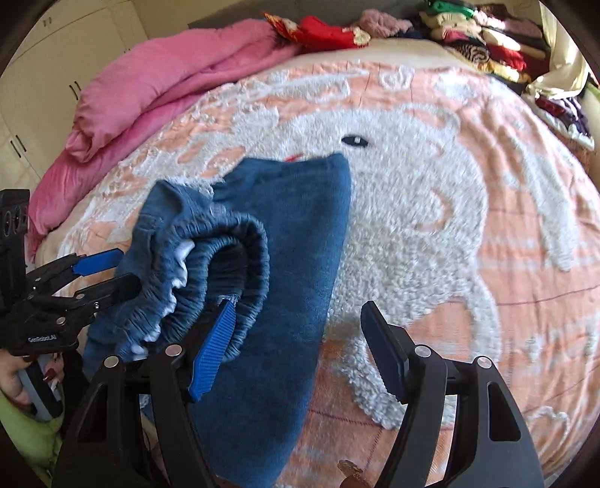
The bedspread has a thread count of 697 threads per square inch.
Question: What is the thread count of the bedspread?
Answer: 697 threads per square inch

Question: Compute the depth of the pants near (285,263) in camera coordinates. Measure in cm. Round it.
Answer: about 14 centimetres

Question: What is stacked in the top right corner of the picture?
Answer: It is a pile of folded clothes.

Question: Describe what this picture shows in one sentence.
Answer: Black grippers, some with blue pads, are held over a partly folded denim garment on a bed, with a bunched-up cover and piles of folded clothes farther back.

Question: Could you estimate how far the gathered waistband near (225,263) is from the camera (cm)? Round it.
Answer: about 13 centimetres

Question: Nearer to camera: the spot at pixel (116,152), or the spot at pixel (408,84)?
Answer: the spot at pixel (408,84)

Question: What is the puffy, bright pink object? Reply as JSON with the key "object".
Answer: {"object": "comforter"}

